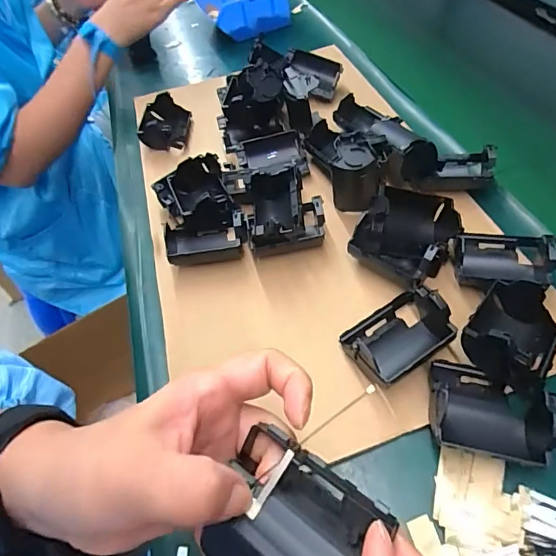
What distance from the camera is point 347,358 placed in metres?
0.33

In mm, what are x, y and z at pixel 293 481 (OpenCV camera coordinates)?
(7, 80, 196)

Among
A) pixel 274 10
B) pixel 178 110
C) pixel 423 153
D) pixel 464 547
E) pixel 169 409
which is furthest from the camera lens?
pixel 274 10

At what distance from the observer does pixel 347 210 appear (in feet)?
1.38

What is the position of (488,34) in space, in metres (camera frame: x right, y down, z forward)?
(0.366, -0.425, 0.696)

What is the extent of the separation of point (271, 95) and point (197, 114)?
167 mm

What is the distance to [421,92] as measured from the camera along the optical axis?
0.75m

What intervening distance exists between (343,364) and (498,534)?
12.7 cm

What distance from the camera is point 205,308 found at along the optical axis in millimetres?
384

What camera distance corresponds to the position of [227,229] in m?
0.42

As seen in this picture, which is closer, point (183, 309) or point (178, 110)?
point (183, 309)

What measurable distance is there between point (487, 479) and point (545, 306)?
0.12m

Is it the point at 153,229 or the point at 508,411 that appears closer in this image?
the point at 508,411

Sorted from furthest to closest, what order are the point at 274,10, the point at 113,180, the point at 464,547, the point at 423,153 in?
1. the point at 113,180
2. the point at 274,10
3. the point at 423,153
4. the point at 464,547

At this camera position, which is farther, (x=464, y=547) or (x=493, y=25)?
(x=493, y=25)

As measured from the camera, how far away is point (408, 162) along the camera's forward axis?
1.279 ft

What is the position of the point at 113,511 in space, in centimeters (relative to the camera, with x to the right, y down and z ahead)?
(-5.8, 8.1, 17.7)

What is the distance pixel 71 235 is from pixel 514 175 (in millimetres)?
685

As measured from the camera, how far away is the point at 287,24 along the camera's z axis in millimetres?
675

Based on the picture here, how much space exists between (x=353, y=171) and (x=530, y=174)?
250 mm

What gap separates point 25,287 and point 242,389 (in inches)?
29.96

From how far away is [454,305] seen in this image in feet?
1.17

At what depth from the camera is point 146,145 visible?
0.51 metres
